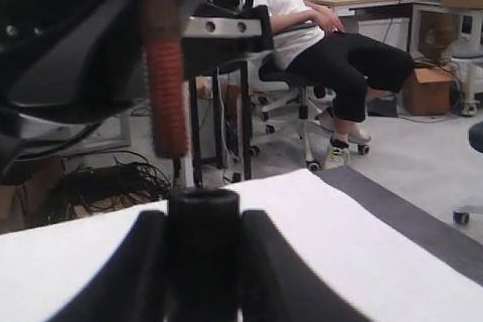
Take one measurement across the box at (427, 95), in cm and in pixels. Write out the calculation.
Physical size: about 29.3 cm
Edges: (426, 114), (429, 68)
Size in pixels = sqrt((429 - 426)^2 + (114 - 68)^2) = 46 px
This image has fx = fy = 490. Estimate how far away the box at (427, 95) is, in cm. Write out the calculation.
Distance from the camera = focal length * physical size / size in pixels = 490 * 29.3 / 46 = 312.1 cm
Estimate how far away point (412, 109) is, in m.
3.11
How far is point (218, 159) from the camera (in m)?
2.51
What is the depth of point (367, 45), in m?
2.32
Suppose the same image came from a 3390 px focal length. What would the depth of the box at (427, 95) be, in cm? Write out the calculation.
Distance from the camera = focal length * physical size / size in pixels = 3390 * 29.3 / 46 = 2159.3 cm
